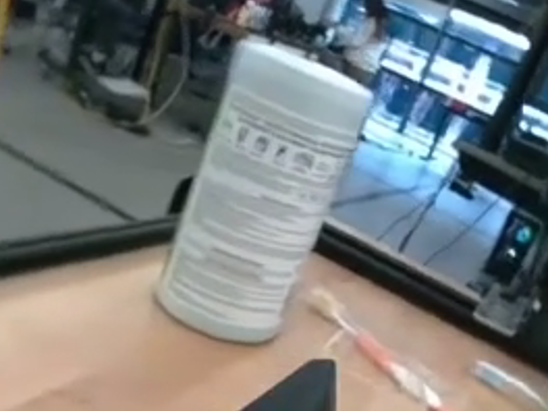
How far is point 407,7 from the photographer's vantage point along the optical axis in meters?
5.09

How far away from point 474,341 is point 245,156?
0.37 meters

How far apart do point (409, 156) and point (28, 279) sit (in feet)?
15.28

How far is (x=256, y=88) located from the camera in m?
0.48

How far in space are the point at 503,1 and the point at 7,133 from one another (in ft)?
11.38

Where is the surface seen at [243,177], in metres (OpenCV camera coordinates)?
(-0.019, -0.019, 0.487)

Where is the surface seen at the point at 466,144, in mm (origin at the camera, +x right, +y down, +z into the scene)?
(414, -132, 1421)

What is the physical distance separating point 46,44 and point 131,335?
523.0 cm

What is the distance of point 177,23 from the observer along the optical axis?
4999 millimetres

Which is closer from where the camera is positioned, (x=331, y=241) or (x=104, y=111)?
(x=331, y=241)

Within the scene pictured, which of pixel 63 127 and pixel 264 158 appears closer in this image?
pixel 264 158

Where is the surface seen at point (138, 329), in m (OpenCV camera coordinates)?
(-0.095, 0.089, 0.493)

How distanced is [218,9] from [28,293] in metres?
4.76

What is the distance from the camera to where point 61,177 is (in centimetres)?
333.3

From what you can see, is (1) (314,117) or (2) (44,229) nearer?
(1) (314,117)

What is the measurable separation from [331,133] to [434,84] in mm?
4673

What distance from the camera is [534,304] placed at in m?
0.74

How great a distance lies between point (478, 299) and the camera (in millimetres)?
801

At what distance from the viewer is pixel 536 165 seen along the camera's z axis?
4.302ft

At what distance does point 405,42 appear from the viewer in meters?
5.05

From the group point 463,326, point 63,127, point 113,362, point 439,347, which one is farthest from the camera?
point 63,127

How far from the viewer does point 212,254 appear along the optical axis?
50.5cm

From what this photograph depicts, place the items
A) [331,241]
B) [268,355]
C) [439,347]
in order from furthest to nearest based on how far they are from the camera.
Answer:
[331,241] > [439,347] > [268,355]
